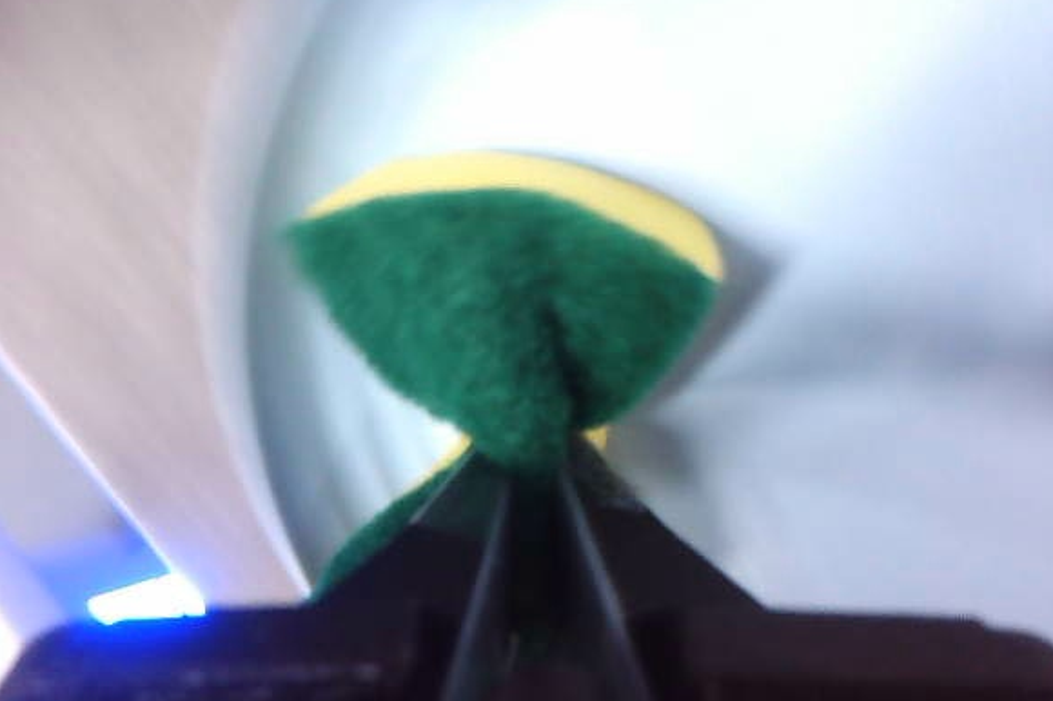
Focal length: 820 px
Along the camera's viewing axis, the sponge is 154 mm out.
